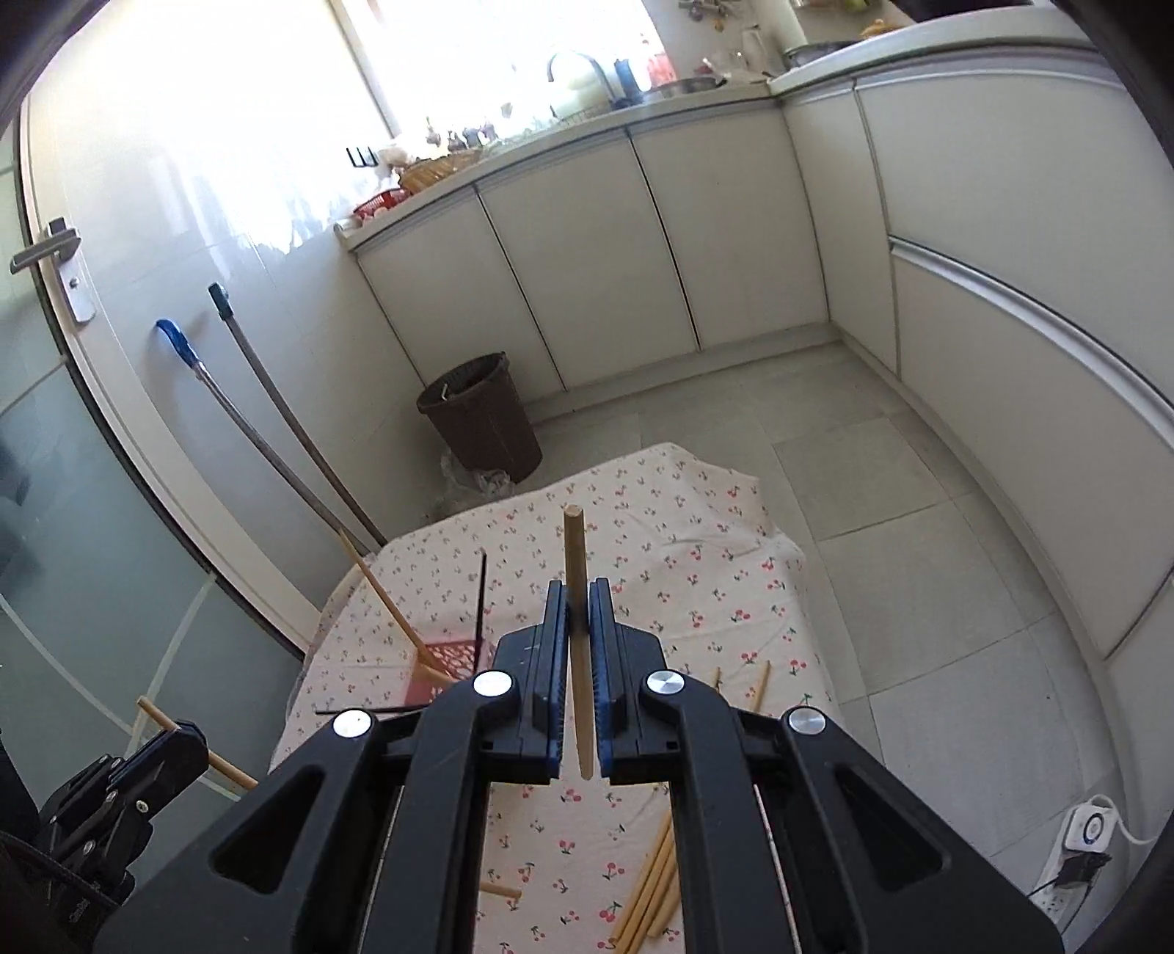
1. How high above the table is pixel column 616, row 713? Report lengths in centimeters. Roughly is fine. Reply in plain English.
Its height is 28 centimetres.
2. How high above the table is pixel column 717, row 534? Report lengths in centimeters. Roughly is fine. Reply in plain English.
Its height is 0 centimetres.
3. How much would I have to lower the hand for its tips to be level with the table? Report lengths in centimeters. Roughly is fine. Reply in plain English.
The drop is 25 centimetres.
